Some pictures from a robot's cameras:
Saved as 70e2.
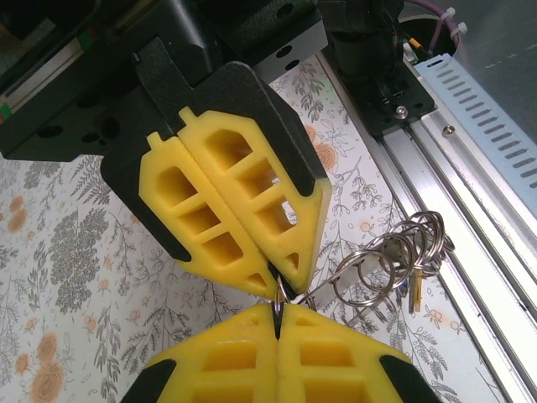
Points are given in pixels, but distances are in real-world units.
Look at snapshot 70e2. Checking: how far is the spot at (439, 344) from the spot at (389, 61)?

around 11.0 in

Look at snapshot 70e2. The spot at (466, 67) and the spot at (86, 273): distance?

around 20.3 in

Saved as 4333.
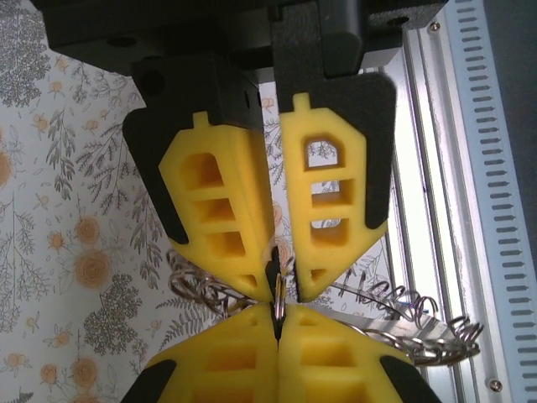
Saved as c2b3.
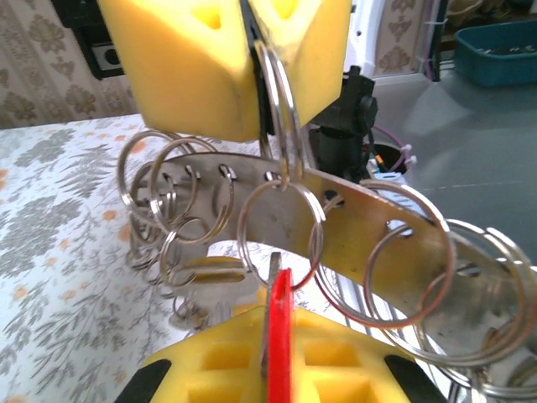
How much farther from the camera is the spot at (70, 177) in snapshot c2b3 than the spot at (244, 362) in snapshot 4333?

18.8 in

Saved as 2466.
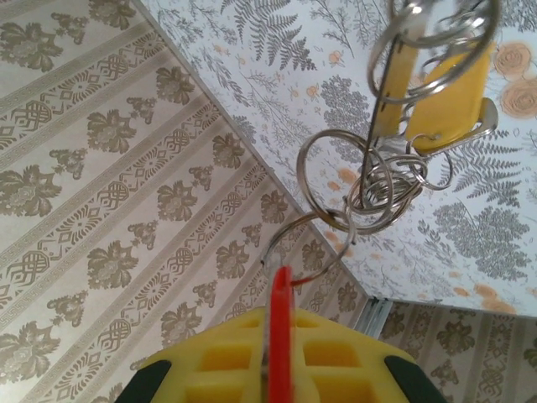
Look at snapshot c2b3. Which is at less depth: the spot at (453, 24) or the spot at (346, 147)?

the spot at (346, 147)

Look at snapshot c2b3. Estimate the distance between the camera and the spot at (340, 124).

around 16.0 in

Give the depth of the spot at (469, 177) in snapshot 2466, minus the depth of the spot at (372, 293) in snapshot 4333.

2.8 in

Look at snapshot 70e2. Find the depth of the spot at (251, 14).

around 4.0 in

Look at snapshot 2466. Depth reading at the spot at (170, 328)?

around 19.7 in

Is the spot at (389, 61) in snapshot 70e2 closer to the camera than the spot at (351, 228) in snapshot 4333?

no

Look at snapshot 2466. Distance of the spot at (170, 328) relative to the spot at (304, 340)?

around 19.2 in

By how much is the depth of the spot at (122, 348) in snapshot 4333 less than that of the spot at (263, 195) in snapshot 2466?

11.7 in

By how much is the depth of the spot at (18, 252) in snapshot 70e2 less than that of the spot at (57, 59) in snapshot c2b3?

6.9 in

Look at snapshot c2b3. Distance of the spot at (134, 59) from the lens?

around 2.4 in

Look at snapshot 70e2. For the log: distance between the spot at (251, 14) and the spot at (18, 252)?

around 22.0 in

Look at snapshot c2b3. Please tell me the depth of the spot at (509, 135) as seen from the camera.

around 20.4 in

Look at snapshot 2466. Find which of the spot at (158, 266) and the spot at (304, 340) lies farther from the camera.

the spot at (158, 266)

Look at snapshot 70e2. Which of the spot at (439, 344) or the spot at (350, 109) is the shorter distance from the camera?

the spot at (439, 344)

